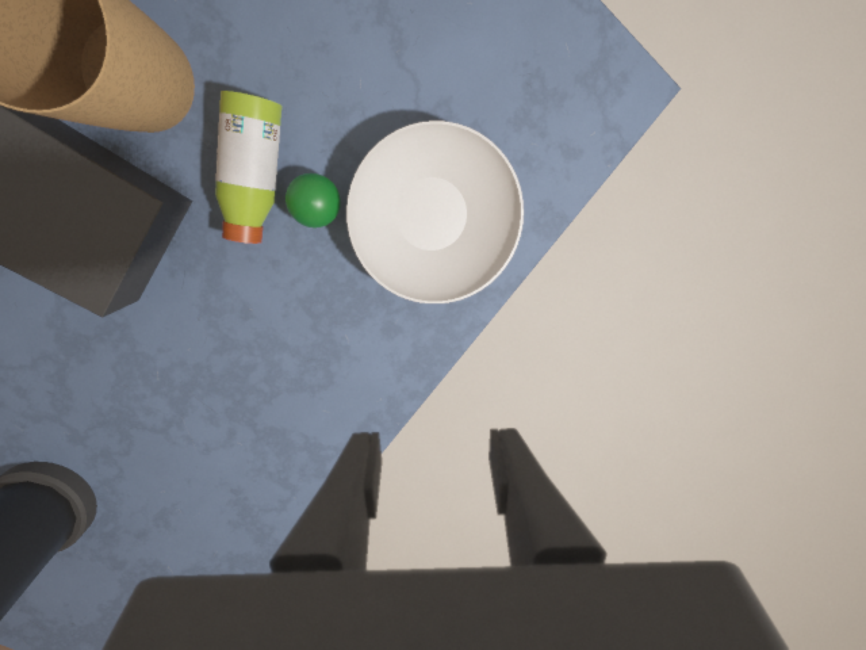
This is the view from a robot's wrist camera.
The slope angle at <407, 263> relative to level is 38°.
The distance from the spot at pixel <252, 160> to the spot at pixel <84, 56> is 14.4 cm.
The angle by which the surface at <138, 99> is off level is 89°.
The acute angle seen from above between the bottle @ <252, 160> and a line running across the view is 80°.
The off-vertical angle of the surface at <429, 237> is 90°.
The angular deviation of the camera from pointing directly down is 18°.
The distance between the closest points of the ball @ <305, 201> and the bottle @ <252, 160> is 0.9 cm.
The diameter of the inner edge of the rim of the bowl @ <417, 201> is 13.7 cm.
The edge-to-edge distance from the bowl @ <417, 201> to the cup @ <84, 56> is 13.4 cm.
